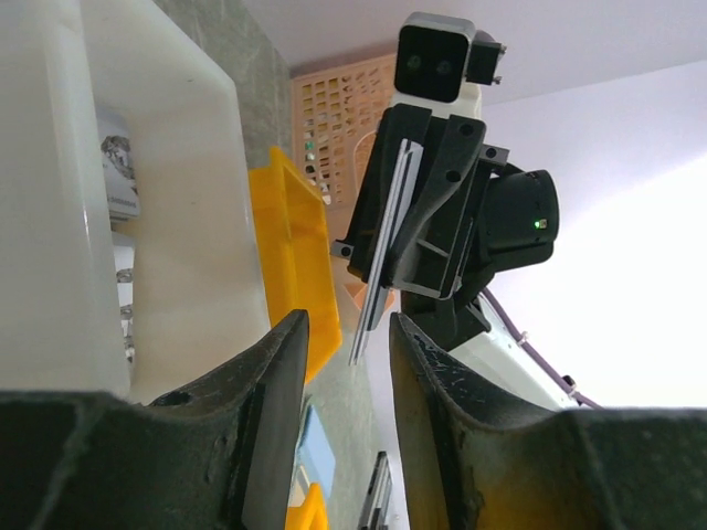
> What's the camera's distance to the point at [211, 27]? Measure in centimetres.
40.9 centimetres
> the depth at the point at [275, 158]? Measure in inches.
11.3 inches
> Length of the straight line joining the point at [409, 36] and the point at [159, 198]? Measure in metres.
0.165 metres
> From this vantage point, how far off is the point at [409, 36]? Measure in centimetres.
24.5 centimetres
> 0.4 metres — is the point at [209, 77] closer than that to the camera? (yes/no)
Yes
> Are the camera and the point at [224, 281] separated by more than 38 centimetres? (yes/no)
No
